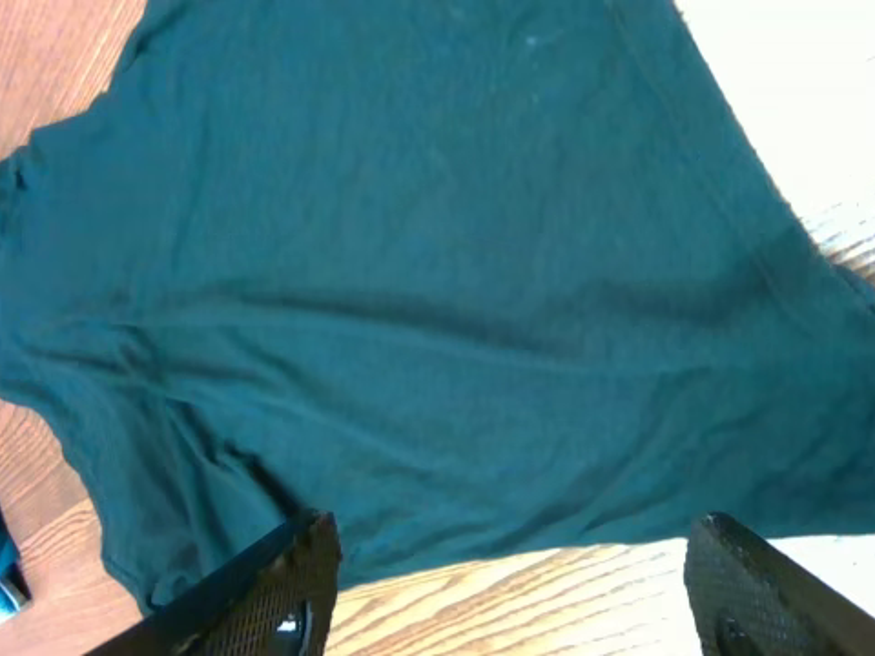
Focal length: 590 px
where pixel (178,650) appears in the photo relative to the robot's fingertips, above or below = Below
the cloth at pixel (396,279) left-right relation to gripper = Left
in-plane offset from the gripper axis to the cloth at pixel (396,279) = Left by 0.061 m, down by 0.035 m
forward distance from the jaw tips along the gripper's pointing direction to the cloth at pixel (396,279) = 0.218 m
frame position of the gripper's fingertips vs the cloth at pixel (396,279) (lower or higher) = Lower
